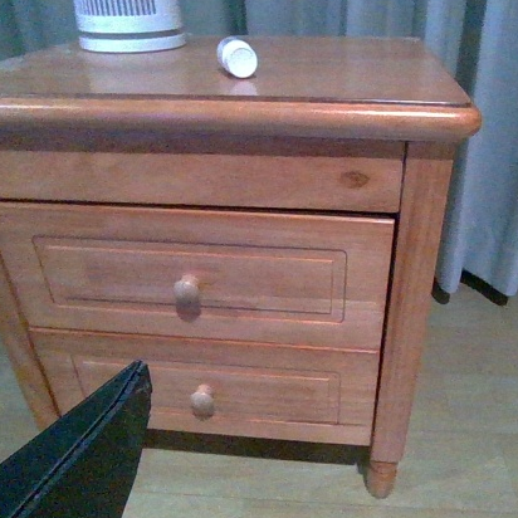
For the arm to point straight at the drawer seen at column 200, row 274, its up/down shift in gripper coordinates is 7.1 in down.
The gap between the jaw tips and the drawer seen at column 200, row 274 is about 15.9 in.
